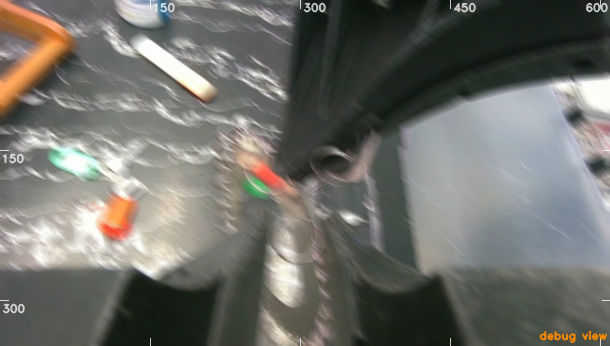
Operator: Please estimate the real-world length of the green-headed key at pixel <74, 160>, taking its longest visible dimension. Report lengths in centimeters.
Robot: 5.1 centimetres.
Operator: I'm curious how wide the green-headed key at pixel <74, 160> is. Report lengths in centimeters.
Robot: 2.4 centimetres.
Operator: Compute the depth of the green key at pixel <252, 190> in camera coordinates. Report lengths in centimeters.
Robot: 36.6 centimetres.
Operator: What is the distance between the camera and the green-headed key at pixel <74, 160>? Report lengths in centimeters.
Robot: 32.3 centimetres.
